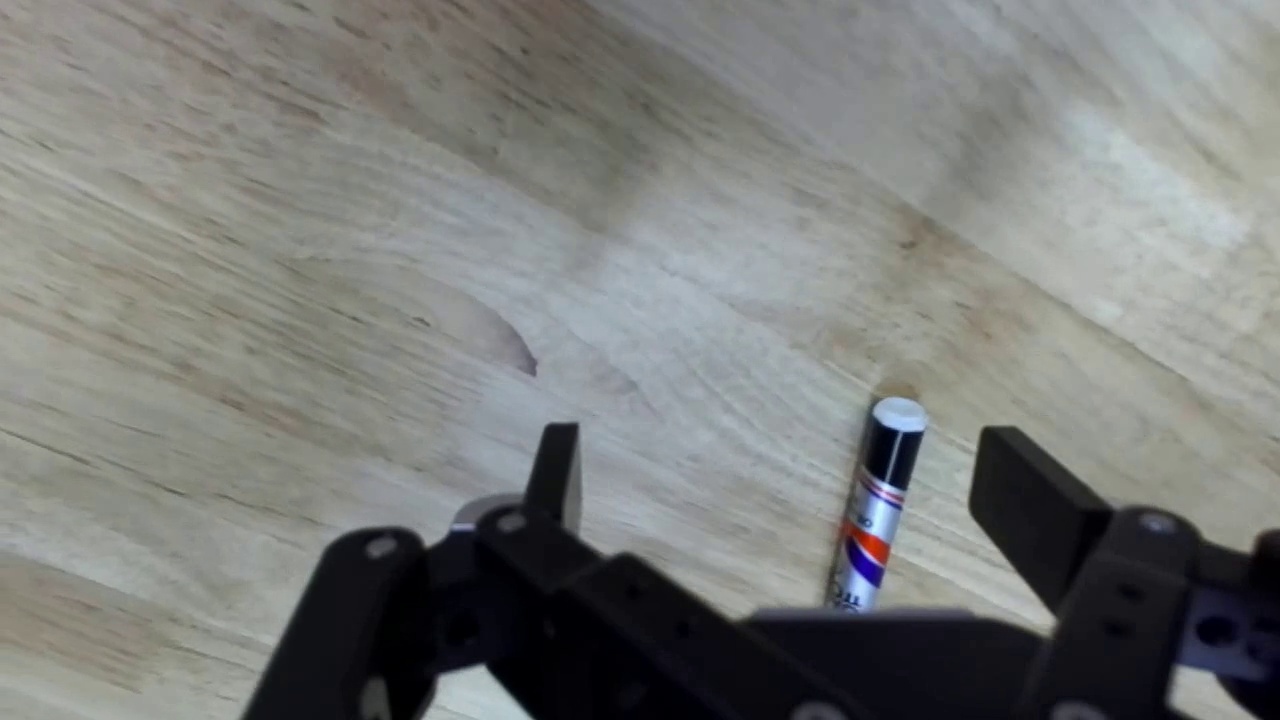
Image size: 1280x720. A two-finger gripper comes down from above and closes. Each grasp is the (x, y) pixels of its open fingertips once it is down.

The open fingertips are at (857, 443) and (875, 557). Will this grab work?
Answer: No

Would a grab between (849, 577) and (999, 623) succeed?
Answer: No

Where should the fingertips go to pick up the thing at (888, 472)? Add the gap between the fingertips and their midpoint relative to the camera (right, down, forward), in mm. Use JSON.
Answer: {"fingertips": [[813, 499], [922, 506]], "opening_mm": 37, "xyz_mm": [76, 47, 247]}

